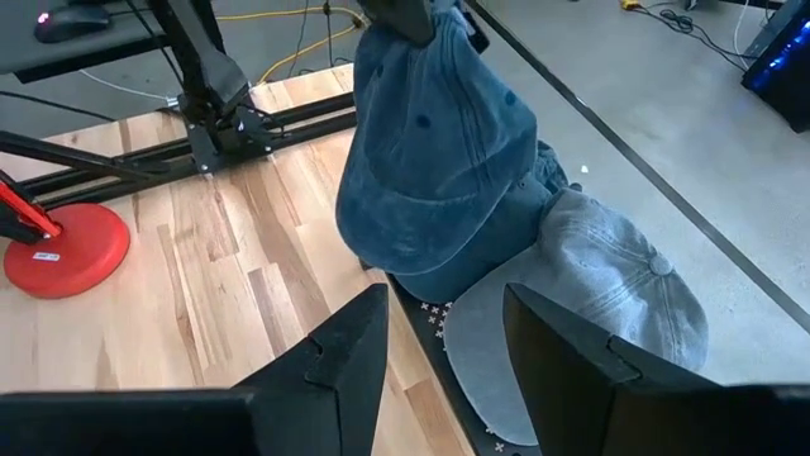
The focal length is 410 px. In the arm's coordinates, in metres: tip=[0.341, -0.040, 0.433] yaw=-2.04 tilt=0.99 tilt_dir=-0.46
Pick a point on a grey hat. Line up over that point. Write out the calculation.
Grey hat: pixel (591, 265)
Going straight down, the gripper lands: below the image
Offset right in the image: about 0.139 m
Offset up in the image: about 0.128 m
Image right, in the arm's axes = (cos(yaw), sin(yaw)) = (cos(-2.04), sin(-2.04)) = (-0.452, -0.892)
Image up, in the arm's axes = (-sin(yaw), cos(yaw)) = (0.892, -0.452)
Move = offset right * image right + offset up * image up = 0.139 * (-0.452, -0.892) + 0.128 * (0.892, -0.452) = (0.051, -0.182) m
Target = tip + move = (0.341, -0.040) + (0.051, -0.182) = (0.392, -0.222) m
Length of the move = sqrt(0.051^2 + (-0.182)^2) = 0.189 m
Lined up before the move (within 0.02 m)? 0.189 >= 0.02, so no
